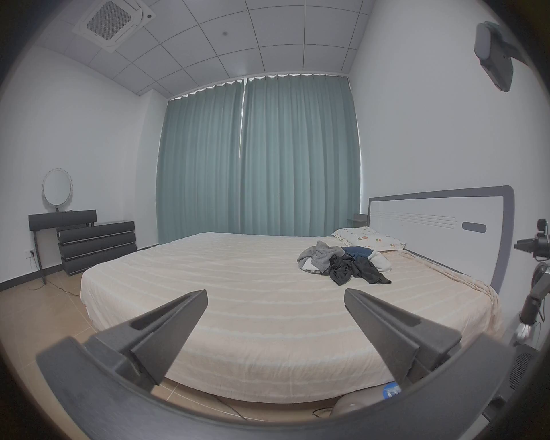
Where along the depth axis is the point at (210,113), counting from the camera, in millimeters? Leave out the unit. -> 1994
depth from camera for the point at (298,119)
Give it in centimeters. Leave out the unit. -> 184.6
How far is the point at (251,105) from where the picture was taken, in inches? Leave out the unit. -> 74.9
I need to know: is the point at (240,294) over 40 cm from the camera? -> yes
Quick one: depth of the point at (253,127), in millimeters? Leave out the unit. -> 1931
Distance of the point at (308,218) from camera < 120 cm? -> no
